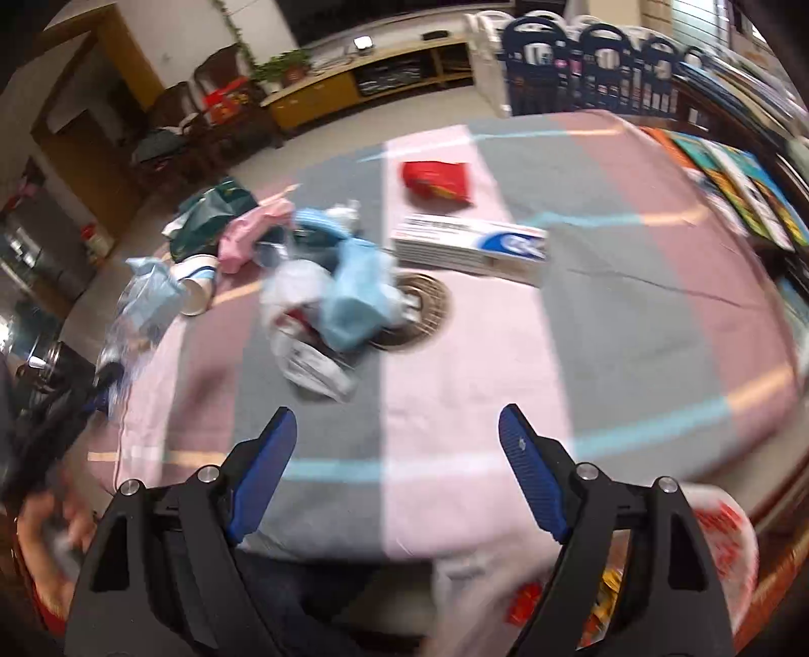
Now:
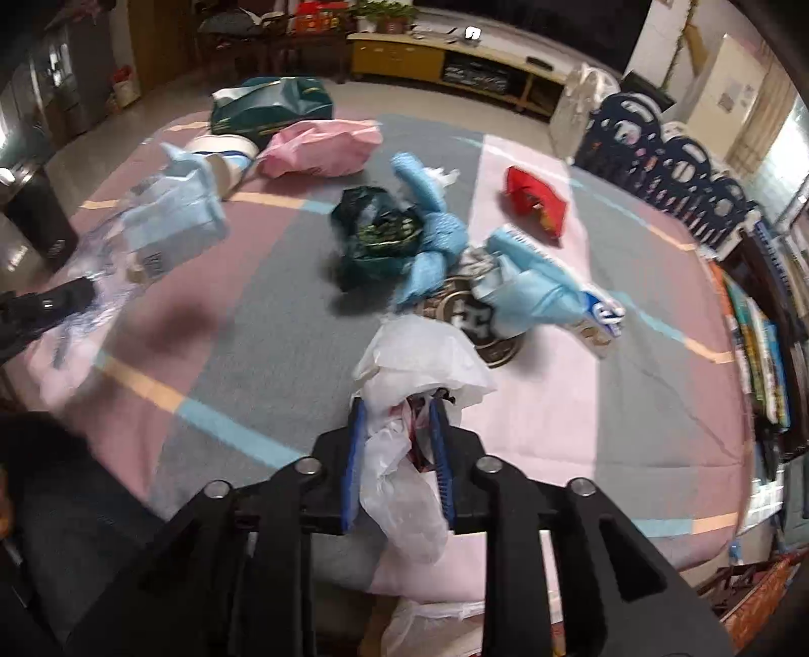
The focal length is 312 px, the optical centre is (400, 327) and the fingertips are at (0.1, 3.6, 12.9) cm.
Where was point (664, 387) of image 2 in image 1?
[621, 277]
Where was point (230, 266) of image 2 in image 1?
[225, 353]
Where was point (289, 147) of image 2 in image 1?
[232, 247]
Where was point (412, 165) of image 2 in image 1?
[310, 216]
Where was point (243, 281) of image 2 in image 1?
[237, 359]
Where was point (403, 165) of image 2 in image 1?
[304, 220]
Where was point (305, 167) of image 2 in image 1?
[250, 256]
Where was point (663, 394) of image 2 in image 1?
[624, 284]
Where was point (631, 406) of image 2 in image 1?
[586, 312]
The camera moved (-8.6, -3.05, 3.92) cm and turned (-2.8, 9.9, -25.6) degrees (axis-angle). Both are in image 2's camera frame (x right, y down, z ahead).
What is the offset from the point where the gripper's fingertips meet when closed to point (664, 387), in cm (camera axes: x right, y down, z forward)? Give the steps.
Match in image 1: (621, 277)
Lens distortion: too large to triangulate
Depth ≈ 21.1 cm
Right of the camera ≈ 24.8 cm
Down from the camera ≈ 5.6 cm
Offset = (right, down, depth) - fingertips = (24.8, 5.6, 21.1) - (0.1, 3.6, 12.9) = (24.7, 2.0, 8.2) cm
Between the fingers? no
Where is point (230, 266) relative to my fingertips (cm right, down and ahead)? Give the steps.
Match in image 1: (225, 353)
Lens distortion: too large to triangulate
Depth ≈ 22.5 cm
Right of the camera ≈ -14.0 cm
Down from the camera ≈ -5.1 cm
Offset = (right, down, depth) - fingertips = (-14.0, -5.1, 22.5) - (0.1, 3.6, 12.9) = (-14.1, -8.7, 9.6) cm
Between the fingers? no
